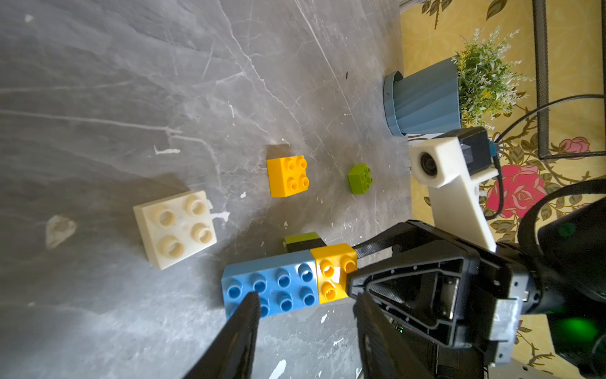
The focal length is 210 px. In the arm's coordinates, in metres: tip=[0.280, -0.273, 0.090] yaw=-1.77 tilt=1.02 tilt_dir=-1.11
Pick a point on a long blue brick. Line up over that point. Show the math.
Long blue brick: pixel (272, 285)
Where the gripper would land: (235, 279)
Offset right in the picture ≈ 0.020 m
Offset up in the picture ≈ -0.006 m
Picture right, in the arm's axes = (cos(yaw), sin(yaw)) = (cos(-1.77), sin(-1.77)) = (-0.198, -0.980)
Picture up, in the arm's axes = (-sin(yaw), cos(yaw)) = (0.980, -0.198)
Move = offset right × picture right + offset up × picture up = 0.020 × (-0.198, -0.980) + (-0.006) × (0.980, -0.198) = (-0.010, -0.018) m
Target = tip + move = (0.280, -0.273) + (-0.010, -0.018) = (0.270, -0.291) m
Distance to move = √((-0.010)² + (-0.018)²) = 0.021 m
Lined up before moving (within 0.02 m)? 0.021 ≥ 0.02, so no
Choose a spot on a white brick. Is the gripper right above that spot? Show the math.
White brick: pixel (175, 230)
Where the gripper would land: (235, 279)
Offset right in the picture ≈ -0.030 m
Offset up in the picture ≈ 0.030 m
Picture right, in the arm's axes = (cos(yaw), sin(yaw)) = (cos(-1.77), sin(-1.77)) = (-0.198, -0.980)
Picture up, in the arm's axes = (-sin(yaw), cos(yaw)) = (0.980, -0.198)
Move = offset right × picture right + offset up × picture up = -0.030 × (-0.198, -0.980) + 0.030 × (0.980, -0.198) = (0.035, 0.023) m
Target = tip + move = (0.280, -0.273) + (0.035, 0.023) = (0.315, -0.250) m
Distance to move = √(0.035² + 0.023²) = 0.042 m
Lined up (within 0.02 m)? 0.042 ≥ 0.02, so no
